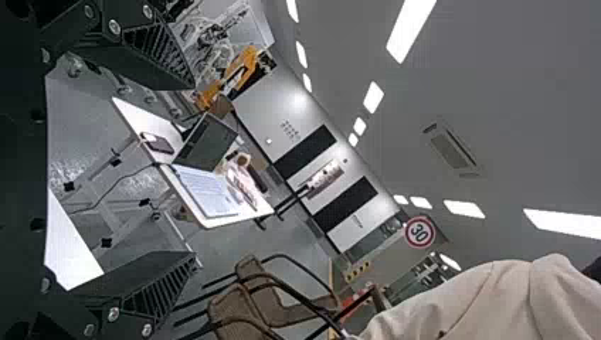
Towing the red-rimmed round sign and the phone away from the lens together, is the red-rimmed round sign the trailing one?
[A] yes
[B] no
B

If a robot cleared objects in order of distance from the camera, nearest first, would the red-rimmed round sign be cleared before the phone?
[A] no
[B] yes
A

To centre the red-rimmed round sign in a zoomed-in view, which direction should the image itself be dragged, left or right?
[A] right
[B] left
B

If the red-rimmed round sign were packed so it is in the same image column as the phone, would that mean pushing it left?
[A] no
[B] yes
B

